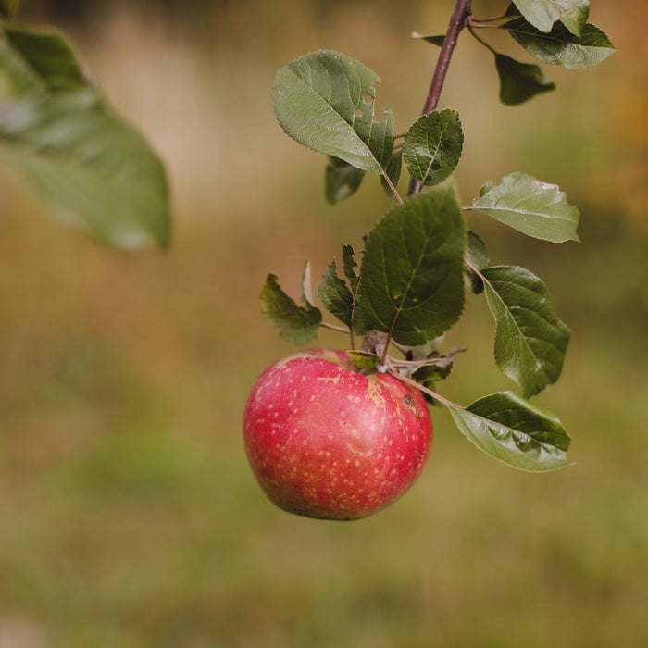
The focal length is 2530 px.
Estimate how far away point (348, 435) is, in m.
0.87
